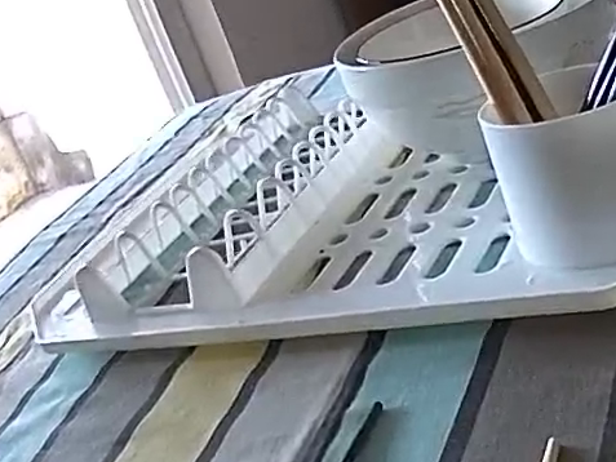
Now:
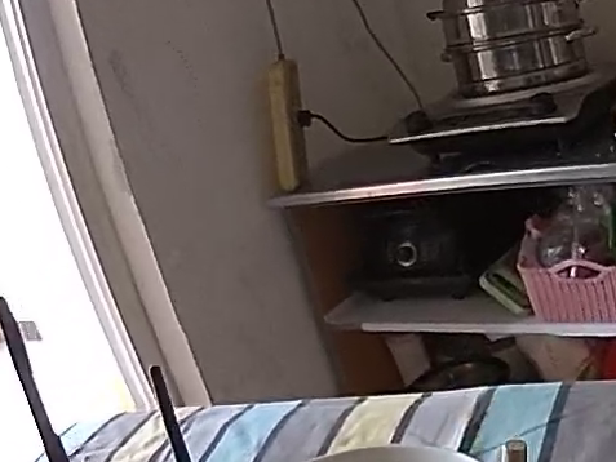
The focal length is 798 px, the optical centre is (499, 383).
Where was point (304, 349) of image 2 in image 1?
hidden
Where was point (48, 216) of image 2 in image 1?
[116, 6]
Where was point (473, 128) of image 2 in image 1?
out of view
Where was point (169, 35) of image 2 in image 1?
out of view
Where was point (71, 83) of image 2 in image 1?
out of view
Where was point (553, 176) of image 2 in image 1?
out of view
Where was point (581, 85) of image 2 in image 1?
out of view
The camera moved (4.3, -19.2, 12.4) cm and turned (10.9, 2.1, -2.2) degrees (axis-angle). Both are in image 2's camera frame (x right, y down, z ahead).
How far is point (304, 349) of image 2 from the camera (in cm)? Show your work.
Same point in image 1: hidden, so can't triangulate
Depth ≈ 149.6 cm
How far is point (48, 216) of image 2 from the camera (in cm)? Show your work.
Same point in image 1: (116, 6)
Lens distortion: too large to triangulate
Depth ≈ 117.5 cm
